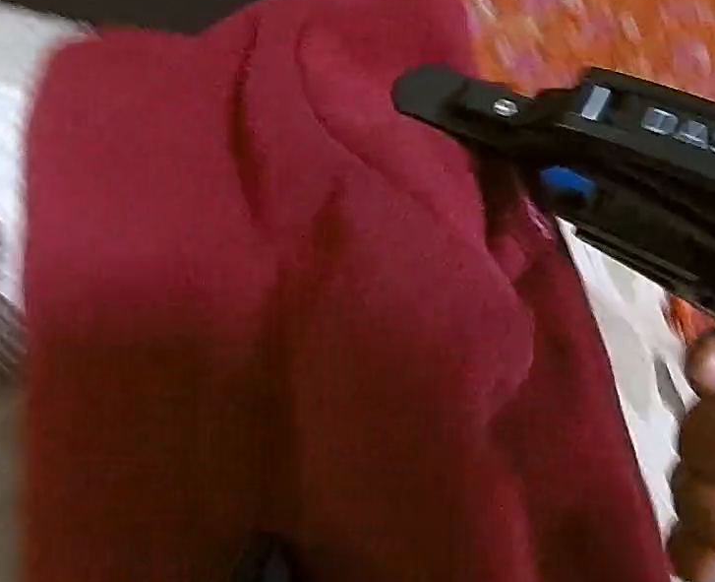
Seen from the camera, pixel (94, 352) lies at a depth of 15 centimetres.
By my estimate, pixel (515, 155) is 16 centimetres from the camera.
The segment joining pixel (134, 307) and pixel (33, 371) has a length of 4 centimetres.
Between pixel (78, 474) and pixel (93, 367), the distance is 3 centimetres.
Of pixel (33, 371) and pixel (73, 532), the one with the larger depth is pixel (33, 371).
The distance between the lens and pixel (93, 367) is 15 centimetres.
The z-distance from the camera to pixel (134, 307) is 16 centimetres.
